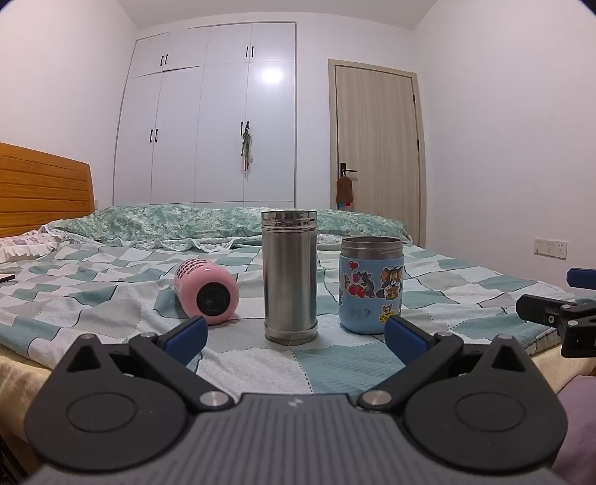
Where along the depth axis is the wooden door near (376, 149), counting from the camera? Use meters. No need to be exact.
about 2.3 metres
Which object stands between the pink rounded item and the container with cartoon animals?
A tall silver metal cylinder stands between them.
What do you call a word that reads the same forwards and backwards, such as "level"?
A word that reads the same both ways is called a palindrome.
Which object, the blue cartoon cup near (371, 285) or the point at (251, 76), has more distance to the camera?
the point at (251, 76)
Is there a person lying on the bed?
No, nobody is lying on the bed.
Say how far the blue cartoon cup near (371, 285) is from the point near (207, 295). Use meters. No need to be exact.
about 0.2 metres
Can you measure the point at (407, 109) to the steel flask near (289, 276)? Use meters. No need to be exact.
about 2.7 metres
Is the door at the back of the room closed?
Yes, it's closed.
